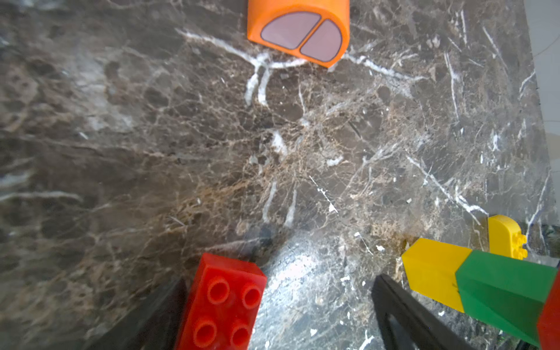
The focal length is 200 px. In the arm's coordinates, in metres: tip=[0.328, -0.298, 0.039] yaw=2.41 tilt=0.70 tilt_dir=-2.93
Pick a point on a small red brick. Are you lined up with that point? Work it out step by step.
Small red brick: at (224, 302)
Going straight down, the gripper lands at: (259, 268)
Offset right in the picture: about -0.025 m
Offset up in the picture: about -0.002 m
Picture right, in the arm's axes = (cos(yaw), sin(yaw)) = (cos(2.41), sin(2.41)) = (-0.744, 0.668)
Picture up, in the arm's axes = (-sin(yaw), cos(yaw)) = (-0.668, -0.744)
Move = offset right * picture right + offset up * picture up = -0.025 * (-0.744, 0.668) + (-0.002) * (-0.668, -0.744) = (0.020, -0.015) m
Target = tip + move = (0.328, -0.298) + (0.020, -0.015) = (0.348, -0.313) m
Distance to move = sqrt(0.020^2 + (-0.015)^2) = 0.025 m
Lined up (within 0.02 m)? 0.025 >= 0.02, so no
